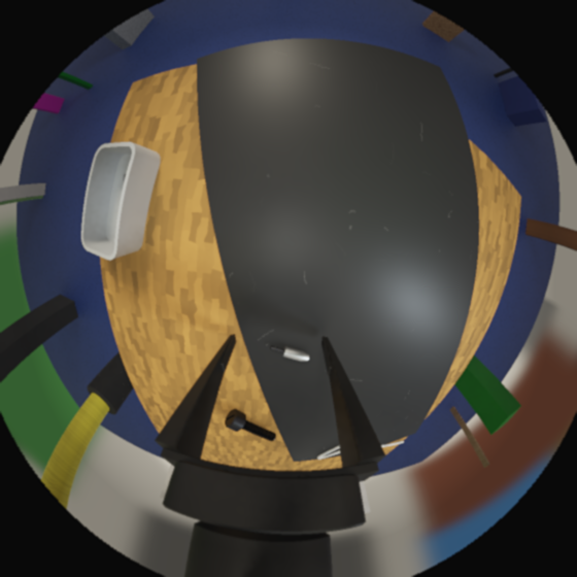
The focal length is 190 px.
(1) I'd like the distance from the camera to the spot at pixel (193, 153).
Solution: Estimated at 12.1 centimetres.
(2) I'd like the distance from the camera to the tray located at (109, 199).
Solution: Estimated at 12.4 centimetres.
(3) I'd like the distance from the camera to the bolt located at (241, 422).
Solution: Estimated at 20.2 centimetres.
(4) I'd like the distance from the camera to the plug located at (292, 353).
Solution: Estimated at 17.6 centimetres.
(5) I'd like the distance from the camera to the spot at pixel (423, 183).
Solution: Estimated at 12.9 centimetres.
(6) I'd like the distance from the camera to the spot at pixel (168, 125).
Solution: Estimated at 10.8 centimetres.
